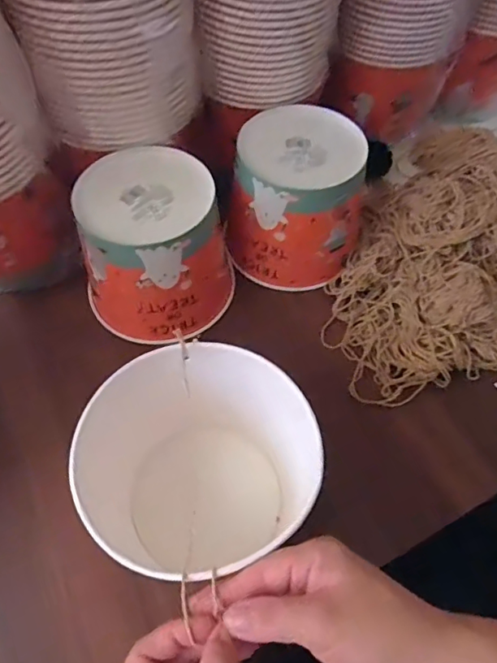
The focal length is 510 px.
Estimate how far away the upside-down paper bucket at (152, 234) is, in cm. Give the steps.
Opposite edges: (134, 148), (172, 342)
Real span ≈ 20.0 cm
Apparent span = √((172 - 134)² + (342 - 148)²) = 198 px
Distance from the camera = focal length · real span / apparent span = 510 · 20.0 / 198 = 51.5 cm
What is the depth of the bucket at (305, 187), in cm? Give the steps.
Opposite edges: (296, 104), (296, 291)
Real span ≈ 20.2 cm
Apparent span = 291 - 104 = 187 px
Distance from the camera = focal length · real span / apparent span = 510 · 20.2 / 187 = 55.1 cm
